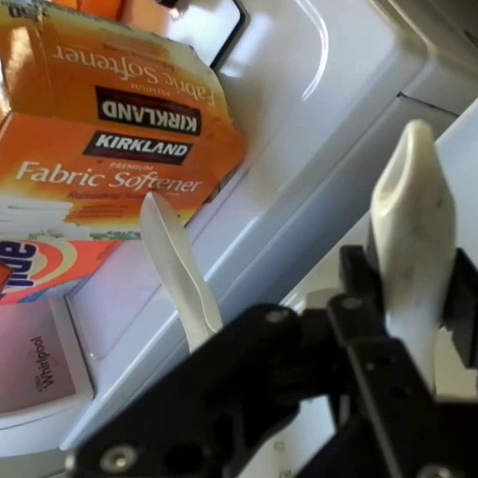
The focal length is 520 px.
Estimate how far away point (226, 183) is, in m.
0.45
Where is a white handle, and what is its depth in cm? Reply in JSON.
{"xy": [413, 213], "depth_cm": 14.4}
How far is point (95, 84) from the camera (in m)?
0.33
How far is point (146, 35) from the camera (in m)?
0.40
